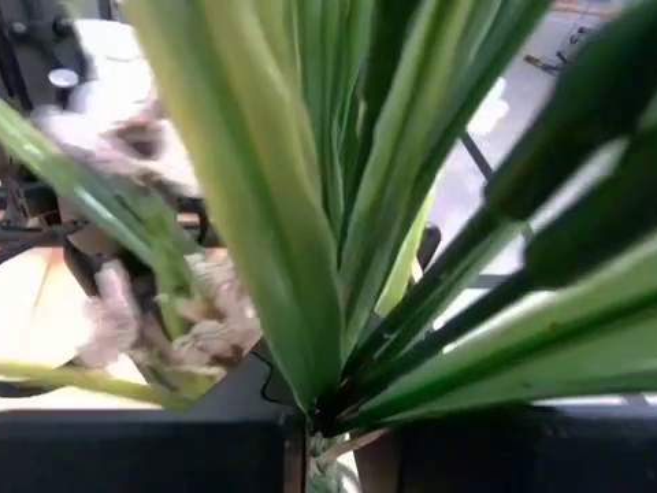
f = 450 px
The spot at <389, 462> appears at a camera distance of 6.8 centimetres.
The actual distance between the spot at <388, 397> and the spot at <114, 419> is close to 4.4 centimetres.
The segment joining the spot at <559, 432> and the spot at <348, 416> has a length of 4.6 centimetres.
